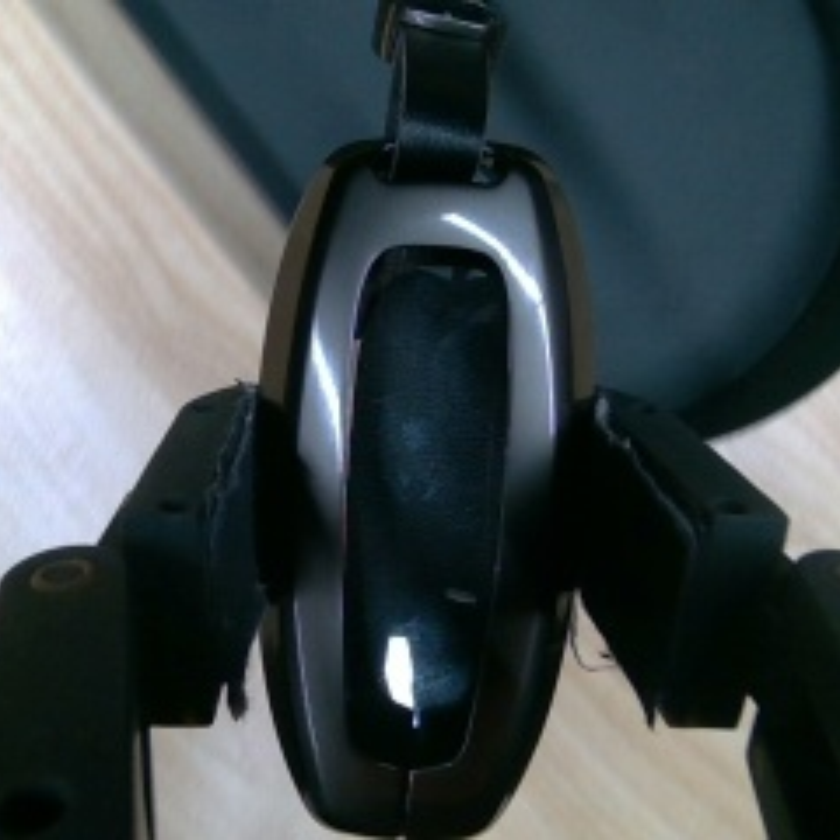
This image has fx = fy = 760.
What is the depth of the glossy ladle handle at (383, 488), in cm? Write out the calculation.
True span ≈ 3.3 cm
Edges: (261, 485), (554, 494)
Apparent span = √((554 - 261)² + (494 - 485)²) = 293 px
Depth = focal length · true span / apparent span = 760 · 3.3 / 293 = 8.6 cm
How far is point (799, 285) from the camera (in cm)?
20.3
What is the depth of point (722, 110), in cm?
19.5
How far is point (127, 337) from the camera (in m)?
0.19
